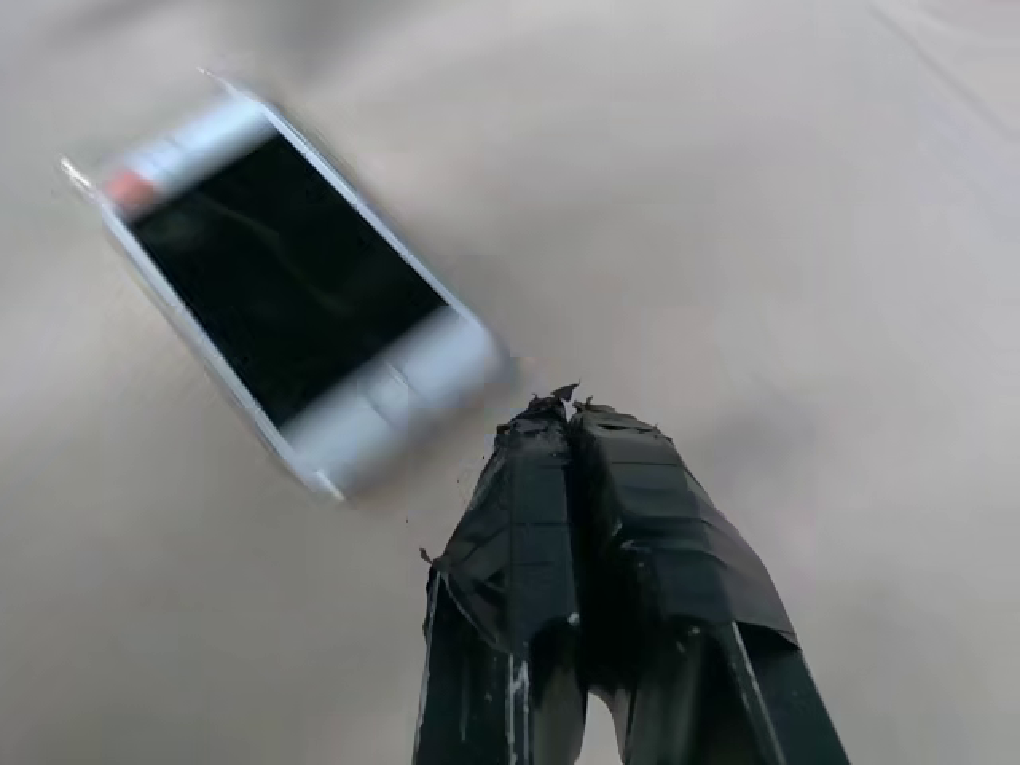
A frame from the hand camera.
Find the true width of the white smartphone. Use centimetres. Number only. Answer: 6
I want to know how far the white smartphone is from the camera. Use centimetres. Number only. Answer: 16
